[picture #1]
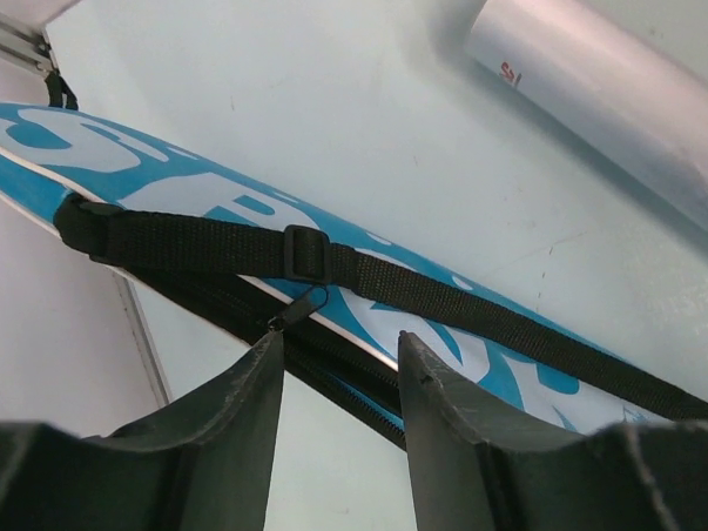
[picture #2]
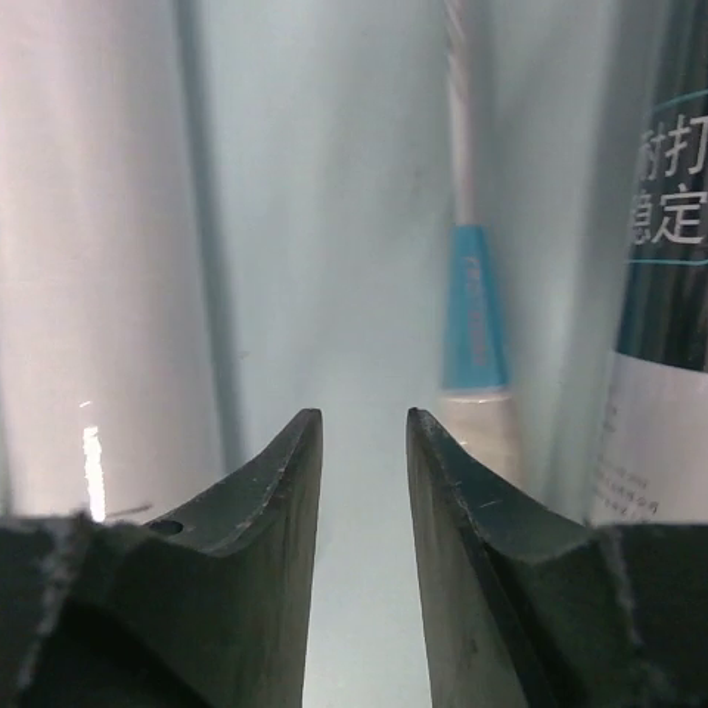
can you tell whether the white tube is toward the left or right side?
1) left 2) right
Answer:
1
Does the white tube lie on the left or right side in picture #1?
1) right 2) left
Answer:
1
